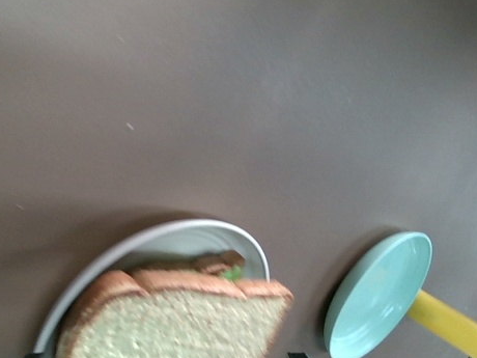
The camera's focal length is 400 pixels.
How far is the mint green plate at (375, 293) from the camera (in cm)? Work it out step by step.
True span ≈ 19.0 cm
Opposite edges: (332, 357), (418, 233)
Apparent span = √((418 - 332)² + (357 - 233)²) = 151 px
Distance = focal length · true span / apparent span = 400 · 19.0 / 151 = 50.3 cm
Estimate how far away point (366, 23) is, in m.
0.311
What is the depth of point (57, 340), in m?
0.260
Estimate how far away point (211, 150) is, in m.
0.280
